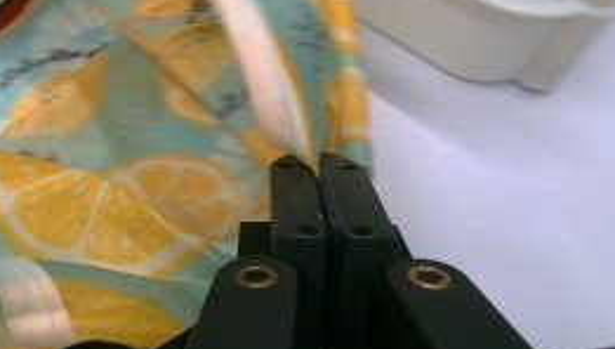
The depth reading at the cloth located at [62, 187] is 11.4 cm.
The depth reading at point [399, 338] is 6.9 cm.
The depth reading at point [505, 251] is 15.1 cm.
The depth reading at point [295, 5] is 13.8 cm.
